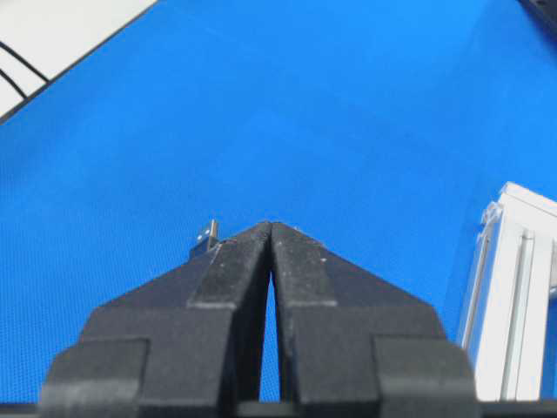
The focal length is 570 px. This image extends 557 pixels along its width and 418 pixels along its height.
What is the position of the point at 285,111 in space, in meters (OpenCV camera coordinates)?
(0.006, -0.068, 0.363)

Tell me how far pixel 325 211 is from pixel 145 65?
160mm

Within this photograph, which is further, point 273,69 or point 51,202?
point 273,69

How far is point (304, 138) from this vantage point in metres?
0.348

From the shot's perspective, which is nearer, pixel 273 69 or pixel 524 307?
pixel 524 307

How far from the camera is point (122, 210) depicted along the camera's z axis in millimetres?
293

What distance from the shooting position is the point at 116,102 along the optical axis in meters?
0.344

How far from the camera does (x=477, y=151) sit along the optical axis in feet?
1.210

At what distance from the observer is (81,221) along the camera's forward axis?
284 mm

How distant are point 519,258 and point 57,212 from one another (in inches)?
9.43

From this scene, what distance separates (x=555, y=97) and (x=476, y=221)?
16.9 centimetres

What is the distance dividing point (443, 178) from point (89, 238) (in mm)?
209

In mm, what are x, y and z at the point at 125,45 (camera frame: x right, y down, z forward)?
(-100, -115, 381)

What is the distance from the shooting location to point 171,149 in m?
0.326

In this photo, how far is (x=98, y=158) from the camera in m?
0.314

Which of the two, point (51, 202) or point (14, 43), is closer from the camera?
point (51, 202)

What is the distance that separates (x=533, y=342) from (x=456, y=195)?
0.107 meters

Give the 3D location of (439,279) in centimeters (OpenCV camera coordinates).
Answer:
(8.5, 3.2, 29.0)

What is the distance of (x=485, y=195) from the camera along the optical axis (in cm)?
34.2

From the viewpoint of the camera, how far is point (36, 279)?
259mm

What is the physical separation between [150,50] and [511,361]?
290 mm
